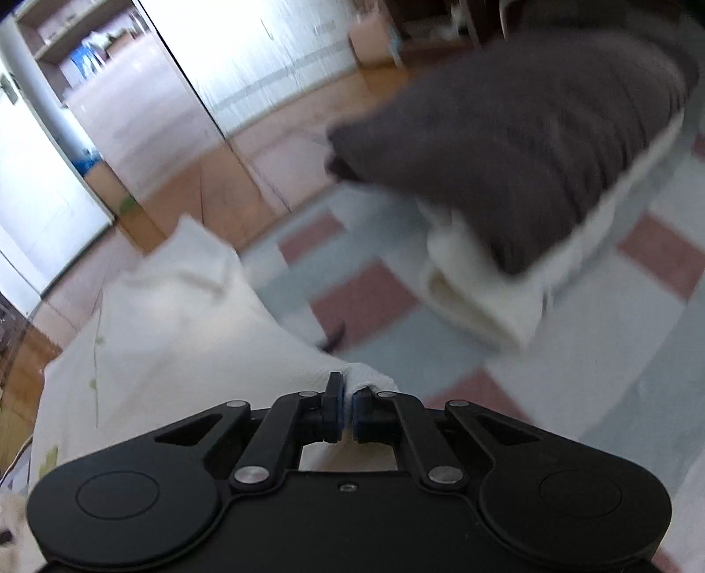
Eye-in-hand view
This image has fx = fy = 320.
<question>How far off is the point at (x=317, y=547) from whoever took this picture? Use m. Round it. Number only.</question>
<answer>0.04</answer>
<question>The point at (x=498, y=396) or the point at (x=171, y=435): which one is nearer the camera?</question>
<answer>point at (x=171, y=435)</answer>
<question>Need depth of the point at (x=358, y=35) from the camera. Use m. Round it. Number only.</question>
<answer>0.98</answer>
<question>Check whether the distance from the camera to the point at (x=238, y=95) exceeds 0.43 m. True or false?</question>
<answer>true</answer>
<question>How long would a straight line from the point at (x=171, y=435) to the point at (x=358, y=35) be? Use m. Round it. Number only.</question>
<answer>1.45</answer>
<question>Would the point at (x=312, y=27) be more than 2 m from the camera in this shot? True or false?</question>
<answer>false</answer>
